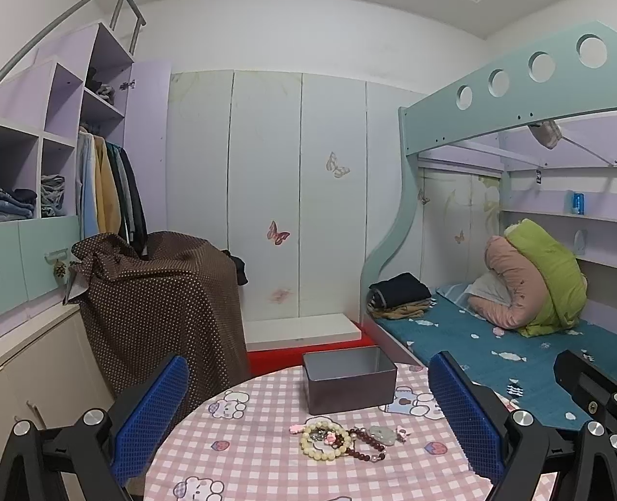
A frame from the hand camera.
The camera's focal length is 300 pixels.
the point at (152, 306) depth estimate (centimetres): 85.7
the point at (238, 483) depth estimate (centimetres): 27.8
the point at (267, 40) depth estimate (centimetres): 154.8
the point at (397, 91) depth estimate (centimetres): 173.5
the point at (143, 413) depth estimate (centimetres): 7.0
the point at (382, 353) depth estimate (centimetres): 49.3
